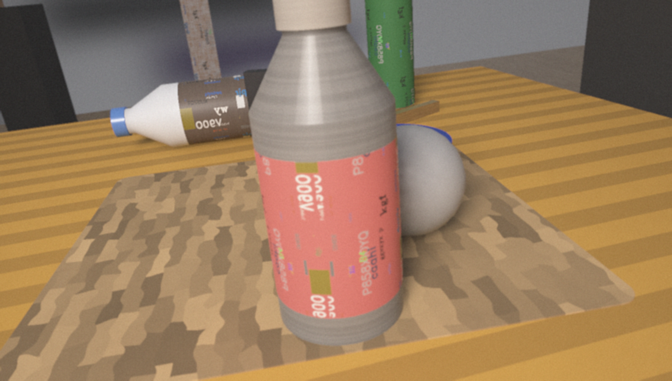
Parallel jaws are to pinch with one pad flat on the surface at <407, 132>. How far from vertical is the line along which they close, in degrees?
10
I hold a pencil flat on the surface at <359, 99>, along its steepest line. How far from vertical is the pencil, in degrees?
31
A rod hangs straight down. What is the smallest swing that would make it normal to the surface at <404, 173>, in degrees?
63
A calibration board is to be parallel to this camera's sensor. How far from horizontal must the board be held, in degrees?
67
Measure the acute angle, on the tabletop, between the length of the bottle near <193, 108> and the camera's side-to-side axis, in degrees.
11
